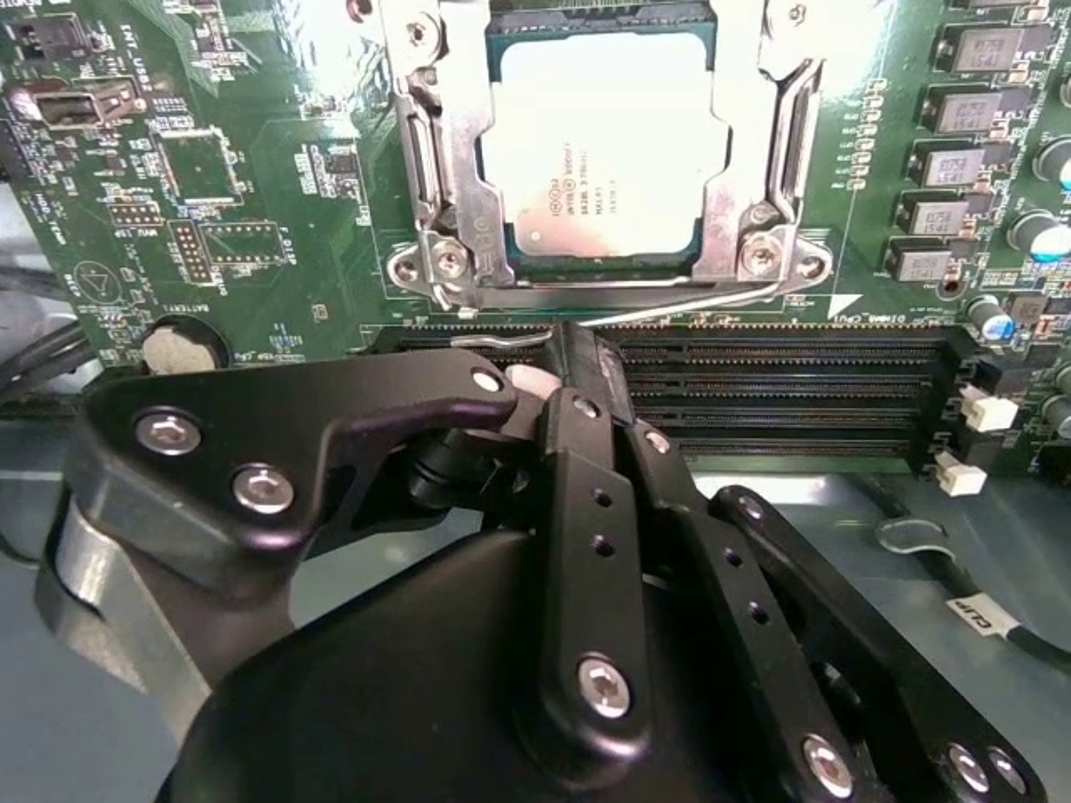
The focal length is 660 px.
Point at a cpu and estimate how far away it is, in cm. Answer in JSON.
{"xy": [598, 149], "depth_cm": 13.4}
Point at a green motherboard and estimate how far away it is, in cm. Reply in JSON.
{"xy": [220, 184], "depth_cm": 15.5}
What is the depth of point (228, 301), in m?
0.174
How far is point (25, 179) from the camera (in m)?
0.160
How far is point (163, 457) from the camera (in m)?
0.068
